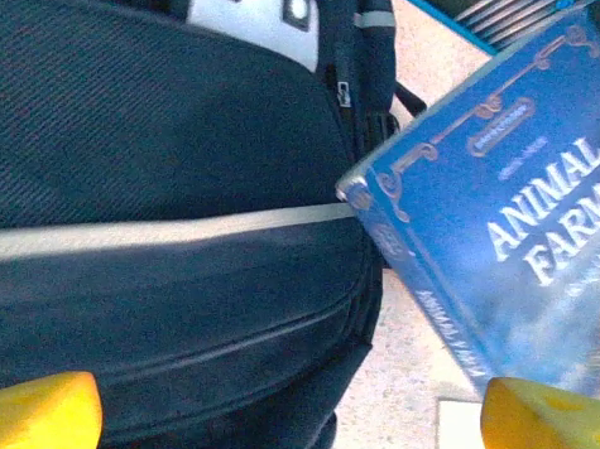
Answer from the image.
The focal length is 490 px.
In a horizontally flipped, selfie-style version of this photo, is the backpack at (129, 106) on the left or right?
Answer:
Right
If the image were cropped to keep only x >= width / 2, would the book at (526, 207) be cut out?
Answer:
No
